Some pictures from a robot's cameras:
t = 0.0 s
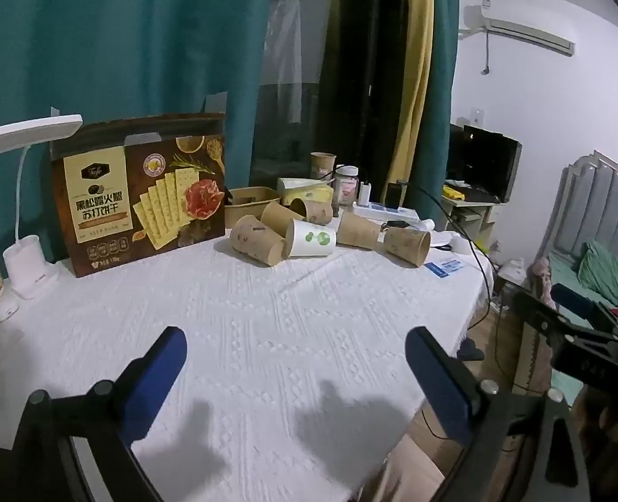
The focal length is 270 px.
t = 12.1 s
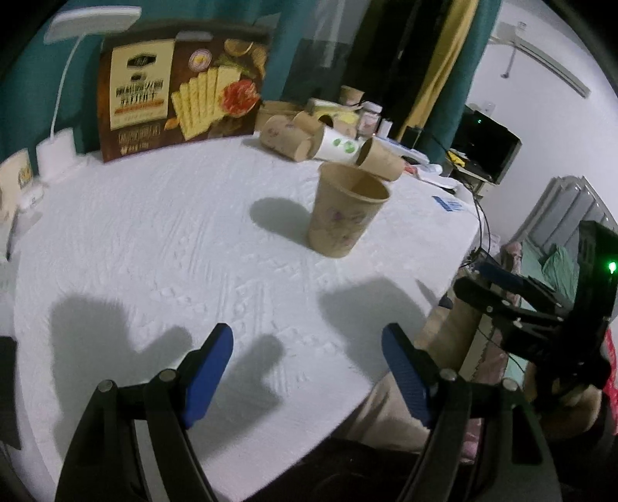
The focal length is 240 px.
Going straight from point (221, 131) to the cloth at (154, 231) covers 31 centimetres.
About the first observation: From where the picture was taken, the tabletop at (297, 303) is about 40 centimetres away.
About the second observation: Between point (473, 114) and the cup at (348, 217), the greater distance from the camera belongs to point (473, 114).
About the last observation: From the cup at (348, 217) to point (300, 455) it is 20 centimetres.
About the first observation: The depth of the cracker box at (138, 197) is 40 centimetres.
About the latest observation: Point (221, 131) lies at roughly 41 centimetres from the camera.
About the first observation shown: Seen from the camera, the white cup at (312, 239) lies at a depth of 49 centimetres.
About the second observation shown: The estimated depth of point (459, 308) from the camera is 134 centimetres.
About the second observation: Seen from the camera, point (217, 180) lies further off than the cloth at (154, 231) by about 9 centimetres.
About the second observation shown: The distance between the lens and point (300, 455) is 12 centimetres.
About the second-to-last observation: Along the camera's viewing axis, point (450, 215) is 129 centimetres out.
